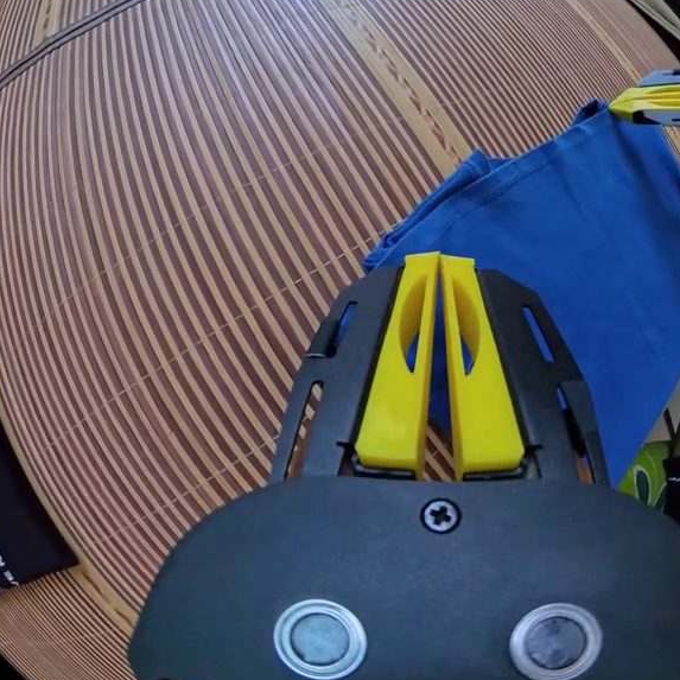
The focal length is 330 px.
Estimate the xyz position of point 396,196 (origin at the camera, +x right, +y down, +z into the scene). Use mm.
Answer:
(49, -131, 284)

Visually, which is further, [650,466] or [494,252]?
[650,466]

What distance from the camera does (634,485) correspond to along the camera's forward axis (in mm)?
504

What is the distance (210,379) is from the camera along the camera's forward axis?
0.900 feet

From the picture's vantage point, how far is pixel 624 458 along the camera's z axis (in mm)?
303

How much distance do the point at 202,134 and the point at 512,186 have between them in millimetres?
316

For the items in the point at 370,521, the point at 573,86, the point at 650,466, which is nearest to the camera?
the point at 370,521

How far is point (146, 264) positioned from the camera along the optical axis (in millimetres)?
269

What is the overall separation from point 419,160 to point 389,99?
8.0 cm

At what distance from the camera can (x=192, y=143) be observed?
0.27 meters

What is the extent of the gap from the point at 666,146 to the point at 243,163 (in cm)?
65.2

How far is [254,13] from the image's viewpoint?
0.894 feet

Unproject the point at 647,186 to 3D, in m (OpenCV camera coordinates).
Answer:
(0.449, -0.209, 0.312)

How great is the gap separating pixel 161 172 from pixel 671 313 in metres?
0.66

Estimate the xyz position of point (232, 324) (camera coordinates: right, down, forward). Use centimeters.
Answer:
(-8.9, -1.0, 27.4)

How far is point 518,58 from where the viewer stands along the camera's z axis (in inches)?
12.04

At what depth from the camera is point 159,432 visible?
0.882 feet

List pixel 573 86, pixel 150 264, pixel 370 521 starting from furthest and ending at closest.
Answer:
1. pixel 573 86
2. pixel 150 264
3. pixel 370 521

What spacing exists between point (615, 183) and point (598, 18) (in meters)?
0.51

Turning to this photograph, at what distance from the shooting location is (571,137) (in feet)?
0.96

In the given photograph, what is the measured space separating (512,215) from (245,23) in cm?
38.3

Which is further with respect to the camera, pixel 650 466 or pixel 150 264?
pixel 650 466
